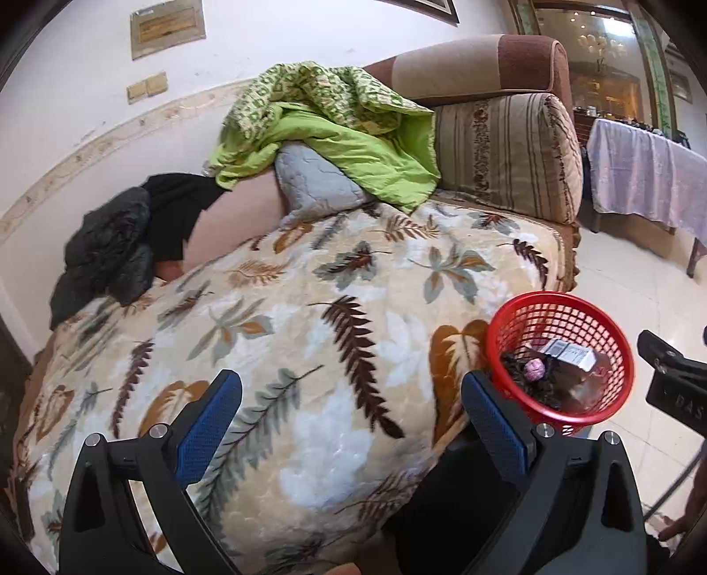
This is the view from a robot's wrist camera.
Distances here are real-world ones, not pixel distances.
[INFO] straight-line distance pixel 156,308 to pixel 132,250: 0.230 metres
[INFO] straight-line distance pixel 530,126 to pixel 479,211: 0.269 metres
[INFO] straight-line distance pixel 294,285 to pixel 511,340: 0.367 metres
